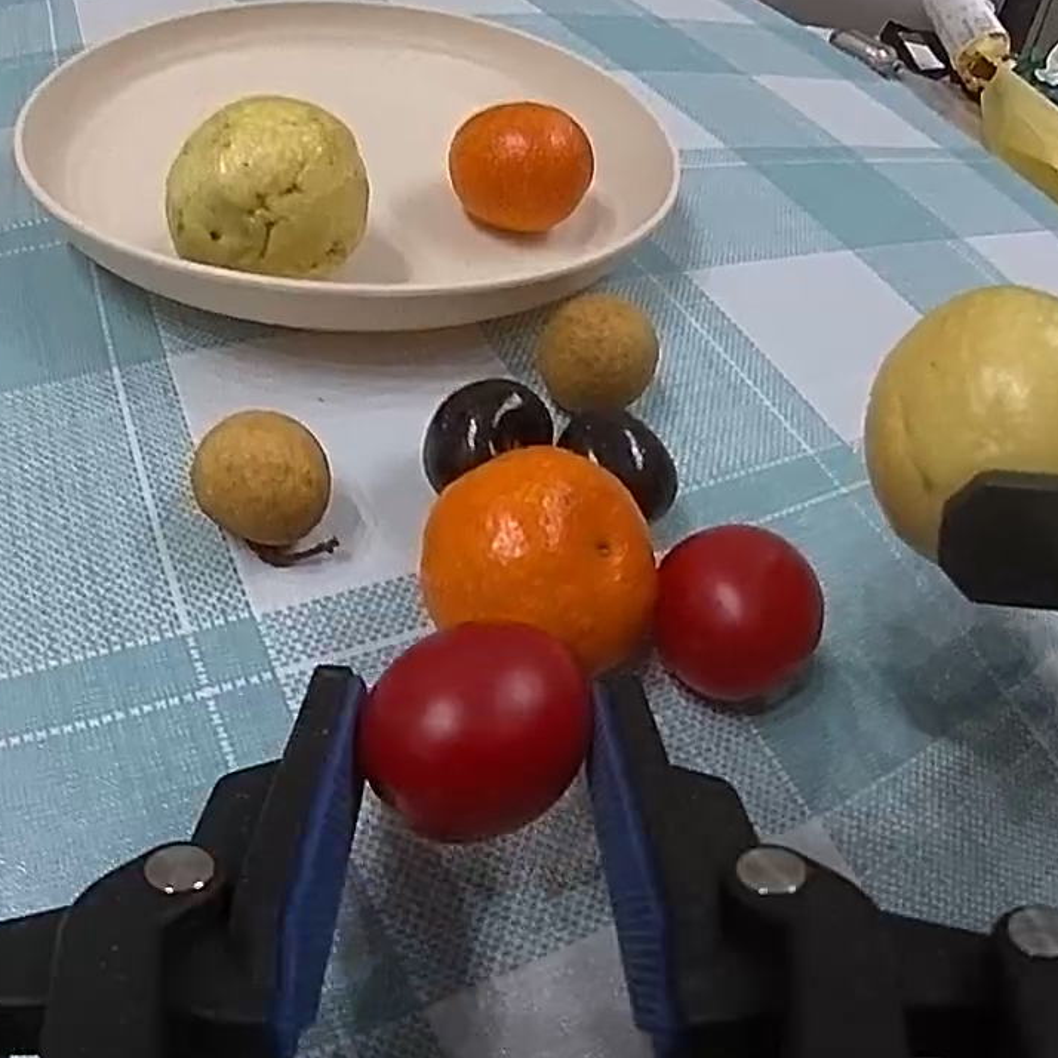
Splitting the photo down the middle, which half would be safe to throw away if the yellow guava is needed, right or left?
right
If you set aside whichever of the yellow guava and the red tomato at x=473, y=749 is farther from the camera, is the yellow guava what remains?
no
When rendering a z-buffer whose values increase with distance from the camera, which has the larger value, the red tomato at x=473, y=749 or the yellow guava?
the yellow guava
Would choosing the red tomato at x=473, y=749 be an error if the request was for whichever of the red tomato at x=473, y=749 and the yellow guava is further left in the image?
yes
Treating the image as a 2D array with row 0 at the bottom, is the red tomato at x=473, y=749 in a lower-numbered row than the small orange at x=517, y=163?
yes
